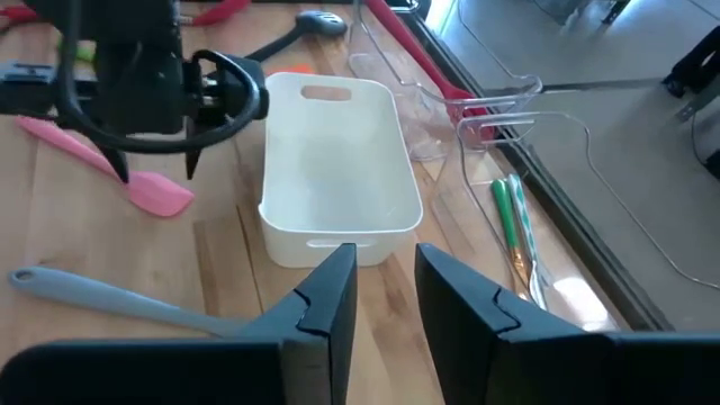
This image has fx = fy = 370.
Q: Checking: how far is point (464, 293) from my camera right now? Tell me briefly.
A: From the lens, point (464, 293) is about 74 mm away.
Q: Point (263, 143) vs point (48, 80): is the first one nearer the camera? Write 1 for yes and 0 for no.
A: 0
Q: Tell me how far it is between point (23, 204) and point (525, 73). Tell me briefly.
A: The distance from point (23, 204) to point (525, 73) is 2587 mm.
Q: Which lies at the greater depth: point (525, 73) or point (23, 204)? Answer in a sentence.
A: Depth comparison of point (525, 73) and point (23, 204): the farther is point (525, 73).
